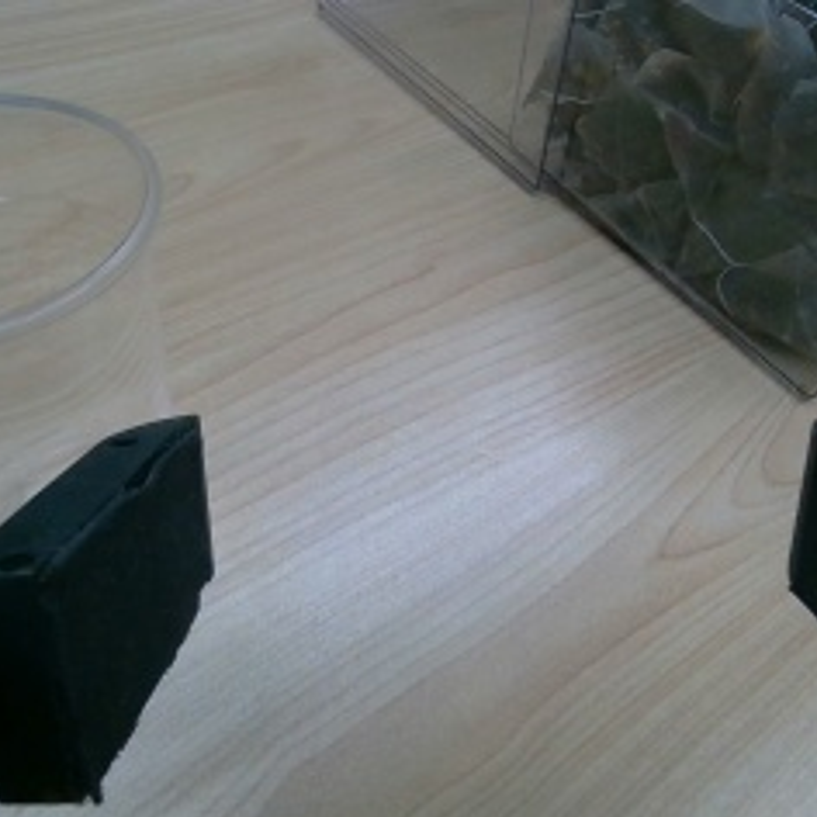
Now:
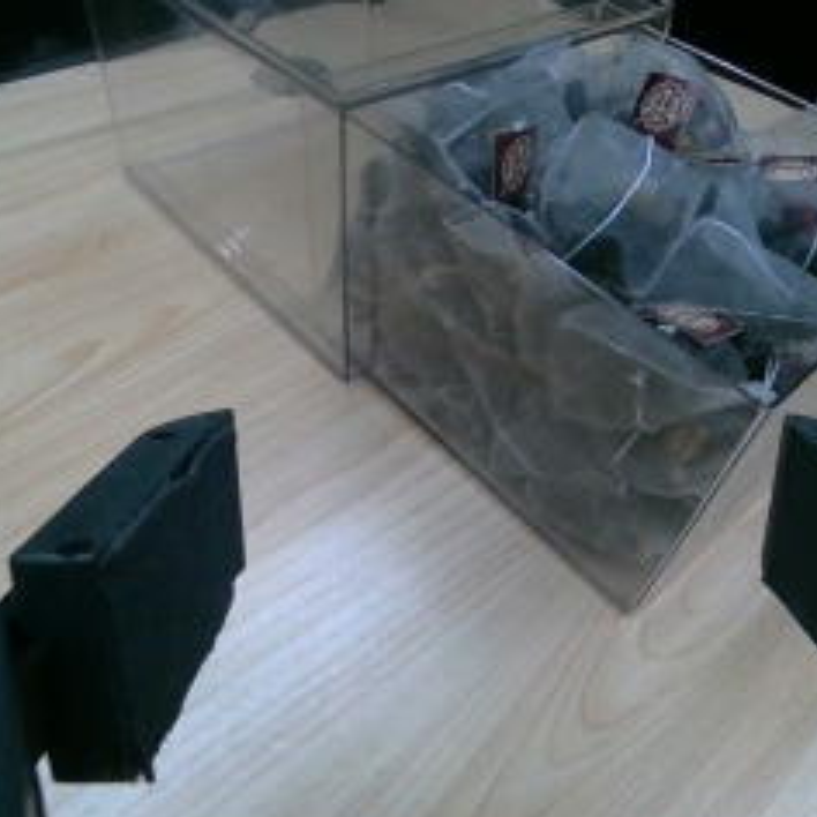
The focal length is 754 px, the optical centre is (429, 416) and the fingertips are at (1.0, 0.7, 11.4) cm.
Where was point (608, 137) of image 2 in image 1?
out of view
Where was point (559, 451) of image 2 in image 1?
[765, 233]
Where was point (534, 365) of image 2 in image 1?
[753, 146]
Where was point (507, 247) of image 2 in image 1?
[753, 12]
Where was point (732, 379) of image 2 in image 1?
out of view
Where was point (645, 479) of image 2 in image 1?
out of view
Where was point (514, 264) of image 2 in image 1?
[757, 32]
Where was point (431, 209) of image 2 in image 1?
out of view
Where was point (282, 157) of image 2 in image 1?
out of view
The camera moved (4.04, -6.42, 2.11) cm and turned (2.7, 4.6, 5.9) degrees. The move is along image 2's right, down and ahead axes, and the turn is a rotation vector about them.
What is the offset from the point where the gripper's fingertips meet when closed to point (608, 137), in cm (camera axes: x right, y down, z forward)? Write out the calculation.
Match in image 1: out of view, so can't triangulate
Depth by eye ≈ 19.6 cm
Right of the camera = (x - centre x) · depth / focal length = (608 - 429) · 19.6 / 754 = 4.7 cm
Down from the camera = (y - centre y) · depth / focal length = (137 - 416) · 19.6 / 754 = -7.3 cm
From the fingertips = (right, down, depth) - fingertips = (4.7, -7.3, 19.6) - (1.0, 0.7, 11.4) = (3.7, -8.0, 8.2) cm
Would closing now pinch that exact spot? no
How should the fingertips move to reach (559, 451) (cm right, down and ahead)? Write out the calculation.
Match in image 1: (765, 233)
Lens distortion: small
Corrected for the turn = (765, 233) rotated by (-2.7, -4.6, -5.9) degrees = (674, 246)
Disparity in y = 246 - 451 = -205 px
Pixels from centre = 246 - 416 = -170 px
Depth = (focal length · move down - pixels from centre · move ahead) / disparity = (754 · (-6.42) - (-170) · 2.11) / (-205) = (-4840.68 - (-358.7)) / (-205) = -4481.98 / (-205) = 21.9 cm
Right of the camera = (x - centre x) · depth / focal length = (559 - 429) · 21.9 / 754 = 3.8 cm
Down from the camera = (y - centre y) · depth / focal length = (451 - 416) · 21.9 / 754 = 1.0 cm
From the fingertips = (right, down, depth) - fingertips = (3.8, 1.0, 21.9) - (1.0, 0.7, 11.4) = (2.8, 0.3, 10.5) cm
Would closing now pinch that exact spot? no
